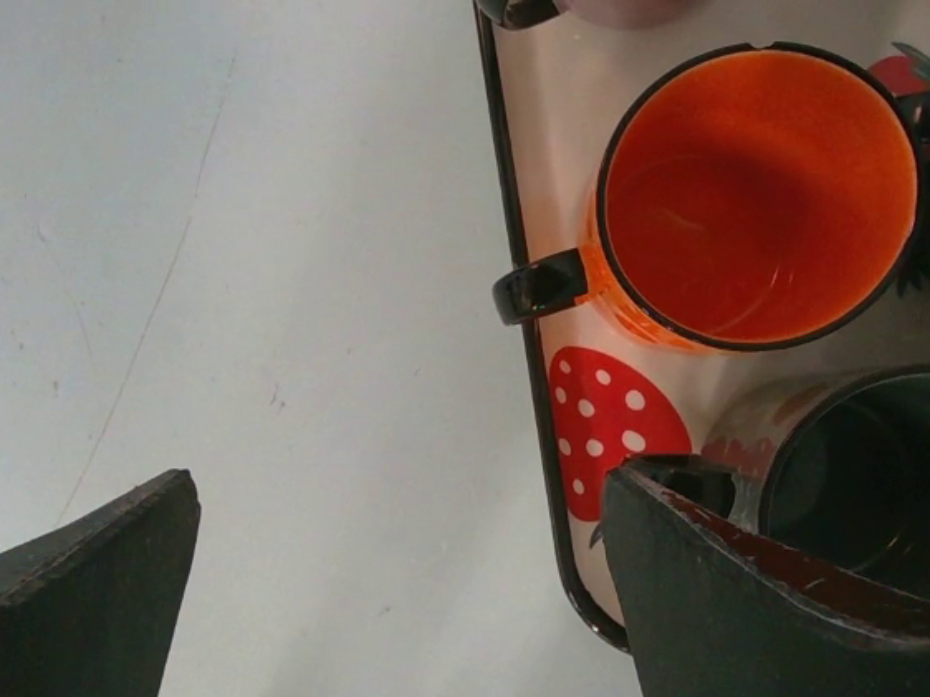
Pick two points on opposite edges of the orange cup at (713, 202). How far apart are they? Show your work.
True size ≈ 8.6 cm
Edges: (691, 349), (737, 47)
Size in the image = √((737 - 691)² + (349 - 47)²) = 305 px
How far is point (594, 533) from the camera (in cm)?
28.9
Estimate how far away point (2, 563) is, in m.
0.095
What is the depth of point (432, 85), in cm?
30.0
